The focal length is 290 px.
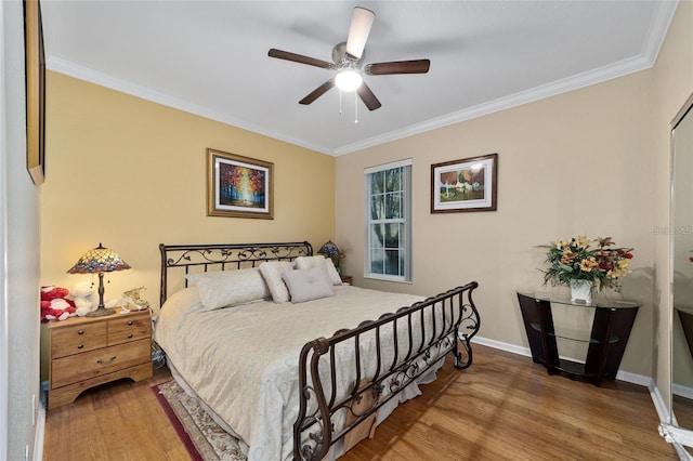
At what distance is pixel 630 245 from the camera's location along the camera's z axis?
98.4 inches

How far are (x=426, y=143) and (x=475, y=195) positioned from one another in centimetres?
97

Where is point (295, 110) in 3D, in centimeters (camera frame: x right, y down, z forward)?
(-60, -139, 337)

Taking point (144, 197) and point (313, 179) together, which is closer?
point (144, 197)

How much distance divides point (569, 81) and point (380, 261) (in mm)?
2981

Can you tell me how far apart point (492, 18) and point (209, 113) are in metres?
2.89

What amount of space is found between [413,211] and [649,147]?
228 cm

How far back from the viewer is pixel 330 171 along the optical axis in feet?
15.9

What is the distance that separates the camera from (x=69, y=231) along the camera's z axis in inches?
96.0

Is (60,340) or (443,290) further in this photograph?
(443,290)

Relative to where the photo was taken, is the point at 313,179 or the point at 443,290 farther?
the point at 313,179

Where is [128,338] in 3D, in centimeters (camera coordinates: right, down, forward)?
(-181, 89, 240)

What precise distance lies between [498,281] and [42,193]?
170 inches

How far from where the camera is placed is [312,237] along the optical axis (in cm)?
453

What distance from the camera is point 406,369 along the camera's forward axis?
2045mm

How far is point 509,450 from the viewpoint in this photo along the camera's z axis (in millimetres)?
1715

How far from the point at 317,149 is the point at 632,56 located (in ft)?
11.8

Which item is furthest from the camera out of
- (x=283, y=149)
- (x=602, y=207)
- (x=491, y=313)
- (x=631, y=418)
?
(x=283, y=149)

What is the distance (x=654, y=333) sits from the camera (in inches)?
93.0

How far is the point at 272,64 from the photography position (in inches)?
97.0

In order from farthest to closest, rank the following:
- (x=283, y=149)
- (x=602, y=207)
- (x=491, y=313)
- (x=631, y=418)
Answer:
(x=283, y=149) → (x=491, y=313) → (x=602, y=207) → (x=631, y=418)

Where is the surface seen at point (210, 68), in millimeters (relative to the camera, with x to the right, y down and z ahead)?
(-1189, -1417, 2529)

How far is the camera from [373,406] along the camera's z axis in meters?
1.81
